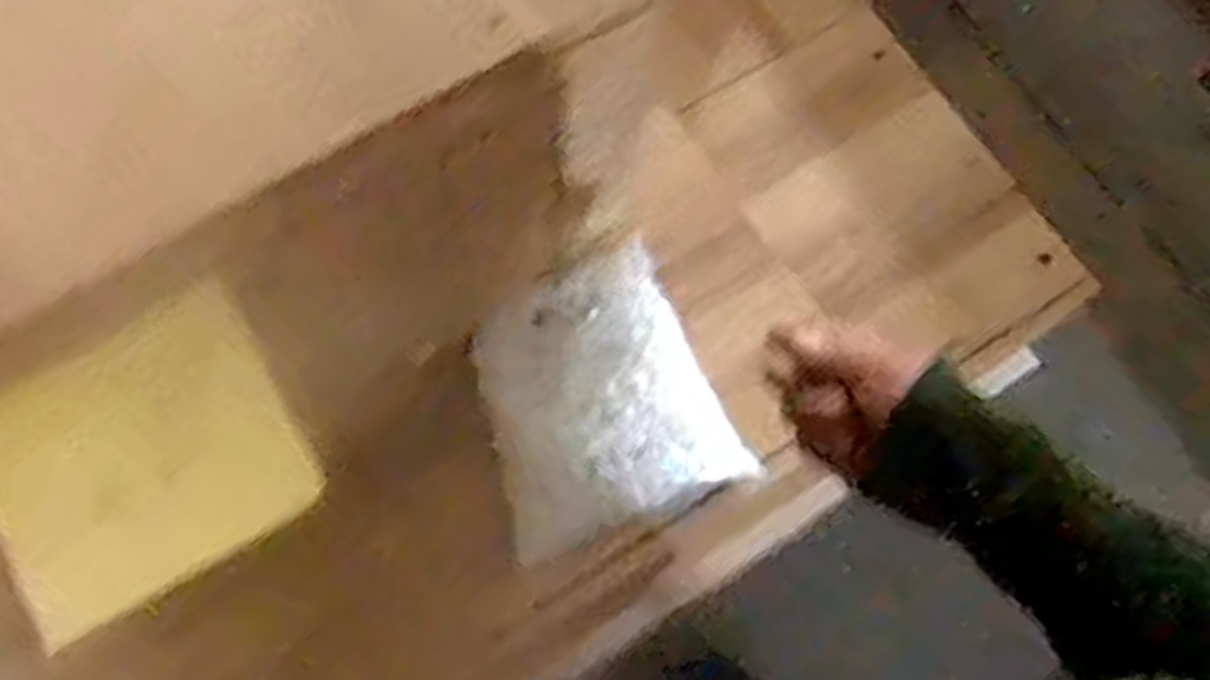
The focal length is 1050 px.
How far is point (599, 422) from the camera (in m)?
0.648
